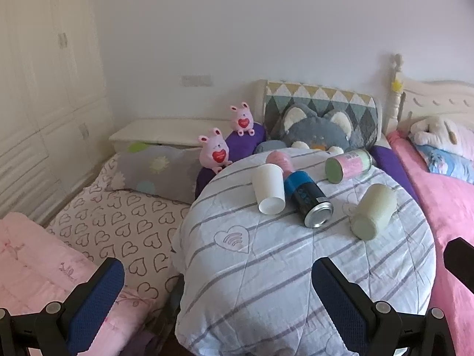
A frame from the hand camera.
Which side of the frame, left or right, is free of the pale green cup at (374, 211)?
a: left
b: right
a
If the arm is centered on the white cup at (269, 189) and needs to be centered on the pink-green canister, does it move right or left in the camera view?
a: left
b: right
b
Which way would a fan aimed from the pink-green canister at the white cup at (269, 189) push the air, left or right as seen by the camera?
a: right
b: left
b
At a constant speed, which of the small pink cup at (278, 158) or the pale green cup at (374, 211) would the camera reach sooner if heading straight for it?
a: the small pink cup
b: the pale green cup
b
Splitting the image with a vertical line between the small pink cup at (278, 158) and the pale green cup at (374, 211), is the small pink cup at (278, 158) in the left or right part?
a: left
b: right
a
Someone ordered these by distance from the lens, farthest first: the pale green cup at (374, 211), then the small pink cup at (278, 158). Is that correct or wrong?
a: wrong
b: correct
a
